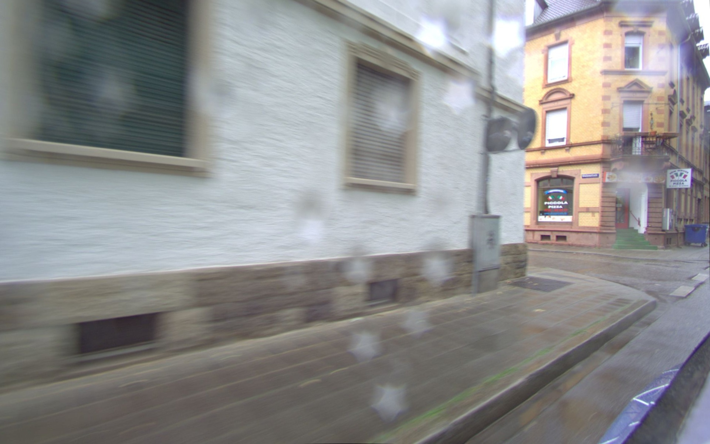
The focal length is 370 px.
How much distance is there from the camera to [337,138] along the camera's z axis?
4.59 m

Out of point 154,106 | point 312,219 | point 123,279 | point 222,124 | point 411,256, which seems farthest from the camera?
point 411,256

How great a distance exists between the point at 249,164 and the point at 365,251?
1907mm

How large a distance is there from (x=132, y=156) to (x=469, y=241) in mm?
5282

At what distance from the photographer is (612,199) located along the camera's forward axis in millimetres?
17846

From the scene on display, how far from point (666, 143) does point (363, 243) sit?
1976 cm

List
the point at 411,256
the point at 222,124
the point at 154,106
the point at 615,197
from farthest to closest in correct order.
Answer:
the point at 615,197 > the point at 411,256 > the point at 222,124 > the point at 154,106

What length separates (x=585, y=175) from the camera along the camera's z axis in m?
18.4

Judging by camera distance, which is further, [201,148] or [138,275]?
[201,148]

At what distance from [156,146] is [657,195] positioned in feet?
72.0

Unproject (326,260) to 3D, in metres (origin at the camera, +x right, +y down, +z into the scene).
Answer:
(-0.29, 0.50, 4.49)

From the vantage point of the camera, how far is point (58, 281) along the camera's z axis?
2.85 m

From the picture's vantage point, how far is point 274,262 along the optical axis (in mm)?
4038

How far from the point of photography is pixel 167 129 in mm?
3405

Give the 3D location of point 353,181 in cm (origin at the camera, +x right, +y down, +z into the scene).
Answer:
(4, -45, 469)

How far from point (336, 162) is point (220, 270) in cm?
187

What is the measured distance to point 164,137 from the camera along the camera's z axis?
11.2 feet

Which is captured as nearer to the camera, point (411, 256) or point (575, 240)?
point (411, 256)

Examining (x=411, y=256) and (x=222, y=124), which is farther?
(x=411, y=256)

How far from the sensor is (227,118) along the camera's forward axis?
3658 mm

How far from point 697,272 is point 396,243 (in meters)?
10.4

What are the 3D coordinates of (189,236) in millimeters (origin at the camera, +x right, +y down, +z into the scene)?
(-1519, 170, 3469)

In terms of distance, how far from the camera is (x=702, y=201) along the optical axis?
27.9m
